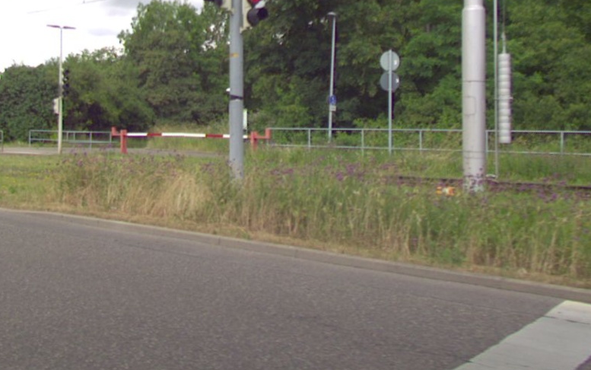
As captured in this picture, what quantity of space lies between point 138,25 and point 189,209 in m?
58.0

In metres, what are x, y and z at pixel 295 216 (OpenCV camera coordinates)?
(-0.02, 0.35, 8.91)

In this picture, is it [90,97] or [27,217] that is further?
[90,97]

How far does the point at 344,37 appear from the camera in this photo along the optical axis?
3307 cm

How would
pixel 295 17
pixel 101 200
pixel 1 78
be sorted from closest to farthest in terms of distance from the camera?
pixel 101 200, pixel 295 17, pixel 1 78

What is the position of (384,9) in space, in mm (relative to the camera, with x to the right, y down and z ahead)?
(3744, -7310, 32998)

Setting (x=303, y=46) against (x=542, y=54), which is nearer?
(x=542, y=54)

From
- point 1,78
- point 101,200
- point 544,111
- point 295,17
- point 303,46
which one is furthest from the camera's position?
point 1,78

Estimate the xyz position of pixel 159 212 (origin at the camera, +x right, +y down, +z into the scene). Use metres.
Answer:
(-1.79, 0.36, 9.91)

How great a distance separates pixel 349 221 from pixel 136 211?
3.07 meters

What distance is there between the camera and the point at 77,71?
46345mm

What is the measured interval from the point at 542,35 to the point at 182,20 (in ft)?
127

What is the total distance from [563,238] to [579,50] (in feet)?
82.6

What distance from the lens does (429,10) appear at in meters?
32.9

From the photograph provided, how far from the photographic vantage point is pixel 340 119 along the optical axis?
34268mm

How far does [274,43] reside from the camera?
3479 cm

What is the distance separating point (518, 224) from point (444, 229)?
0.68 m

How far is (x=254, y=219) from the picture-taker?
9166 mm

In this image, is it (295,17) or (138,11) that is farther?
(138,11)

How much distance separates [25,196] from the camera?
12.1 meters

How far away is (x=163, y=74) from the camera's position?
60.2 meters

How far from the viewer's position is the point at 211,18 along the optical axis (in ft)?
226

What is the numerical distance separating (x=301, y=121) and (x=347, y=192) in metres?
25.1
